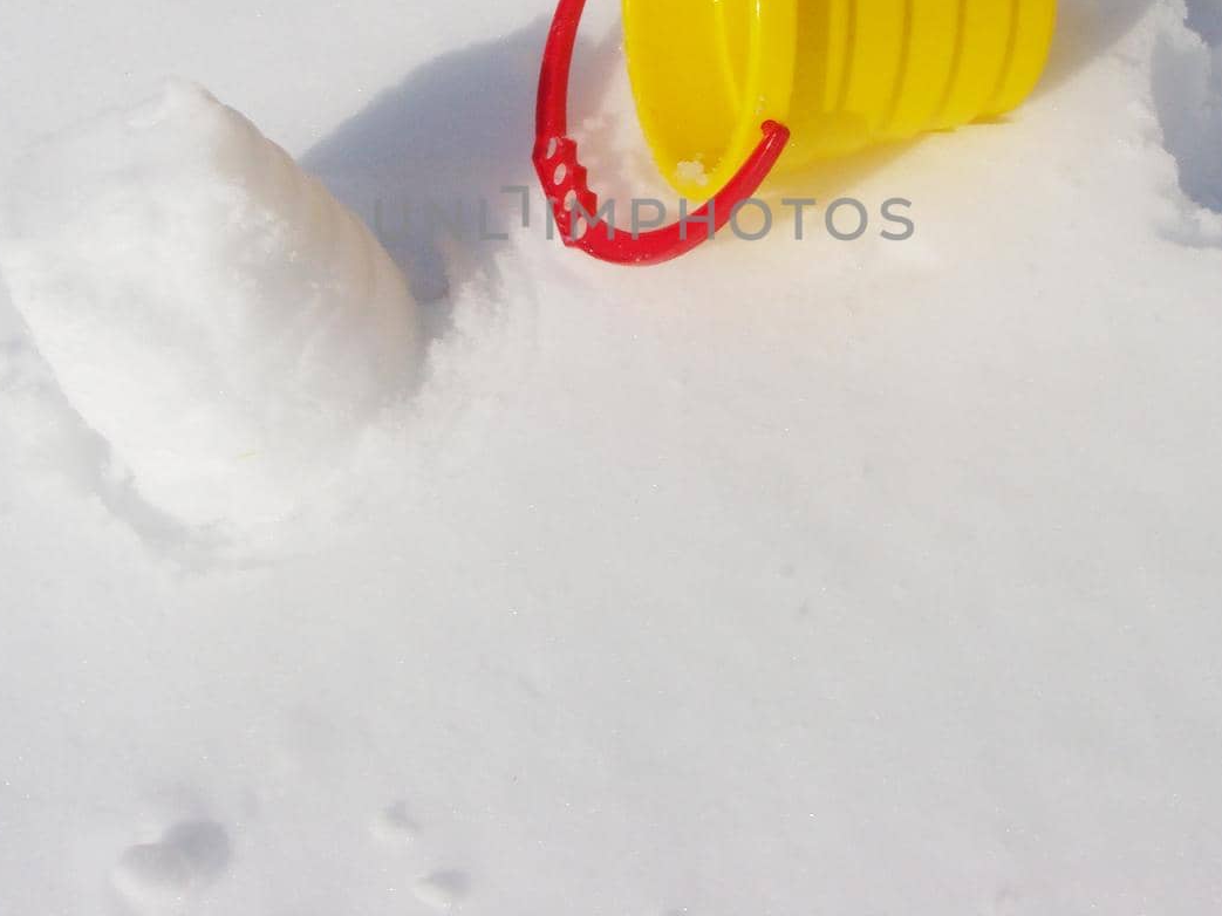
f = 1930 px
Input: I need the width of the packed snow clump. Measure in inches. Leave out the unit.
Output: 6.4
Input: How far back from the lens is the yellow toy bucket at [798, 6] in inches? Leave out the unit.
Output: 30.7
